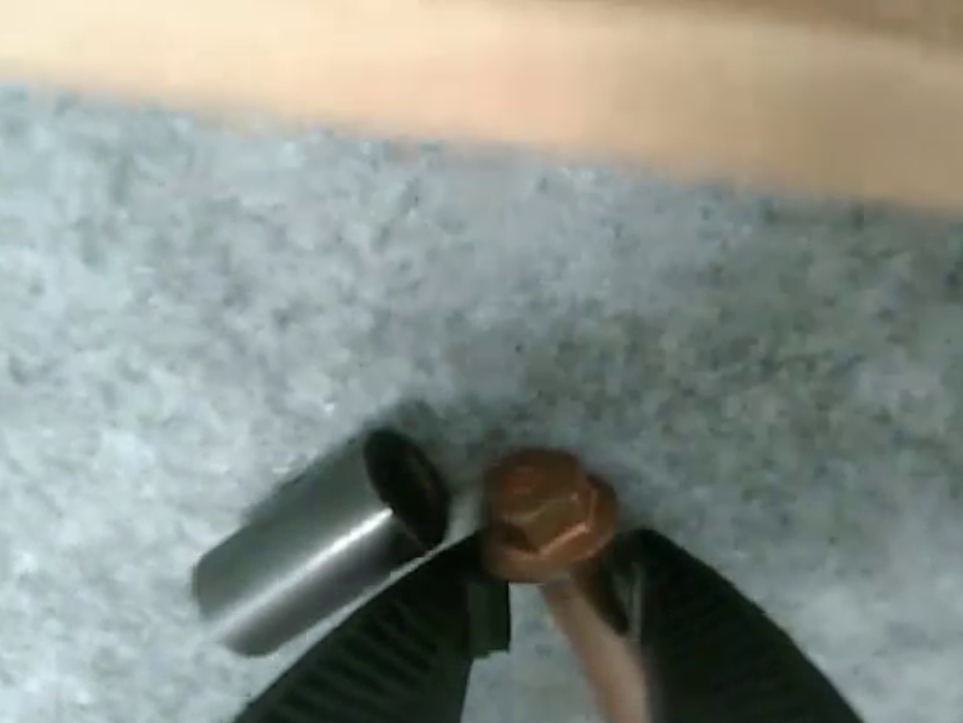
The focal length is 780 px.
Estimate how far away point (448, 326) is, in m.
0.105
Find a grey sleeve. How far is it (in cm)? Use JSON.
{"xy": [323, 542], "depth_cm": 10.2}
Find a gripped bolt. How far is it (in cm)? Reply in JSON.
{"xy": [549, 513], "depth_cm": 10.2}
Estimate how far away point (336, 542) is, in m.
0.101
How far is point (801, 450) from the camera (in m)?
0.113
